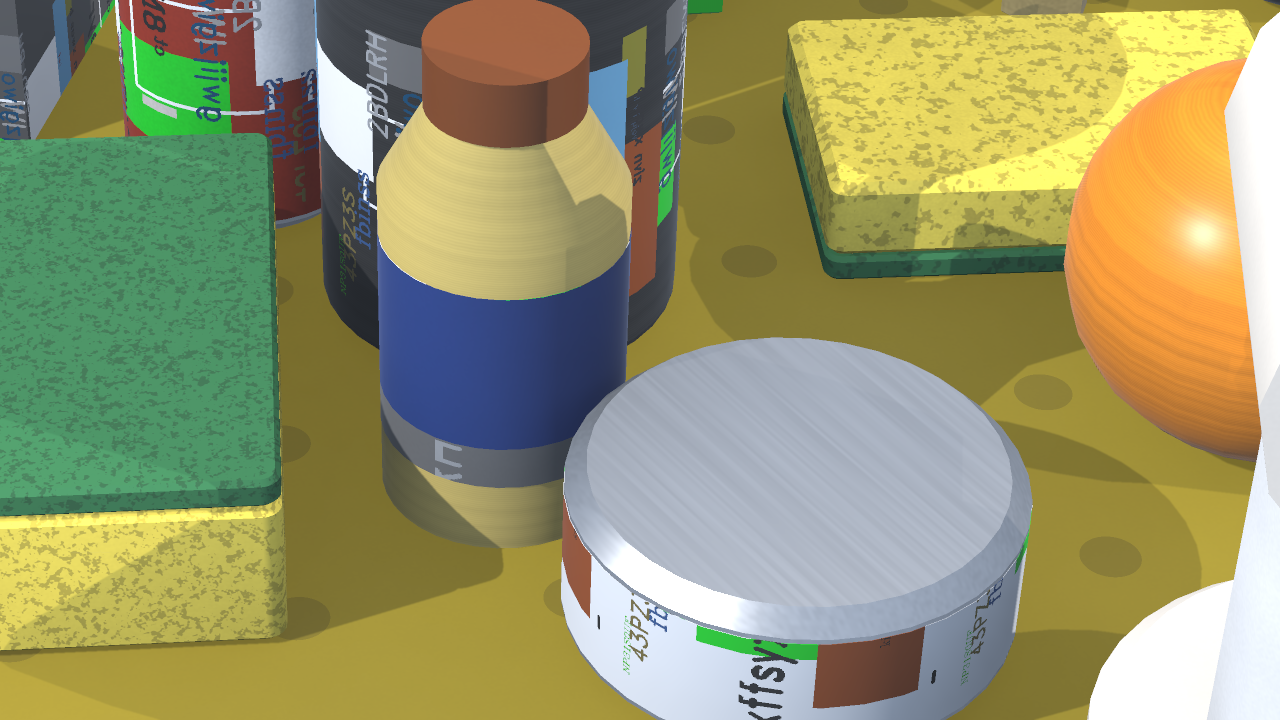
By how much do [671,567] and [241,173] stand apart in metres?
0.14

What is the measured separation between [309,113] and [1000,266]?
0.495 feet

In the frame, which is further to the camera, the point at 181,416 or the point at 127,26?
the point at 127,26

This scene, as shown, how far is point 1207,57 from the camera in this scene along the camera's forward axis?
714 millimetres

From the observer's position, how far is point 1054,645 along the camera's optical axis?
59.3 cm

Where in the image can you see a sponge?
[971,128]

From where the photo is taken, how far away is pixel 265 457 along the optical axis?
22.37 inches

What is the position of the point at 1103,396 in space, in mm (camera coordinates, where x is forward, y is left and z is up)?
(654, -95, -7)

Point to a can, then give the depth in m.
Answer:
[793,537], 0.561 m

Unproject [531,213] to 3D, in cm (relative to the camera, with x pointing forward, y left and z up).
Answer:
(56.8, 1.9, 2.6)

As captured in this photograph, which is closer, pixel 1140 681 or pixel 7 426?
pixel 1140 681

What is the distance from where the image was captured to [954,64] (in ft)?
2.33

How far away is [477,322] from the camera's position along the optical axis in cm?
57.8

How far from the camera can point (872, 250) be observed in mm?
679

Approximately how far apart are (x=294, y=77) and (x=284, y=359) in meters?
0.06

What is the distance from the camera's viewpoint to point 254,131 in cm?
67.0

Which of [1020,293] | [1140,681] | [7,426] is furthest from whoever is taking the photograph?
[1020,293]

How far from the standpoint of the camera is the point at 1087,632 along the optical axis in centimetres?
59.6

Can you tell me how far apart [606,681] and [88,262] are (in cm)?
13.2
